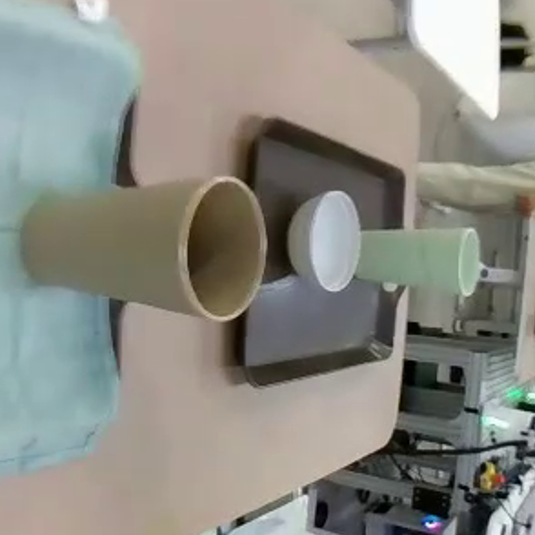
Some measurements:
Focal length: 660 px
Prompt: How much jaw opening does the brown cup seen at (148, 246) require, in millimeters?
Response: 72 mm

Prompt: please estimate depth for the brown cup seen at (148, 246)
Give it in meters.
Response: 0.368 m

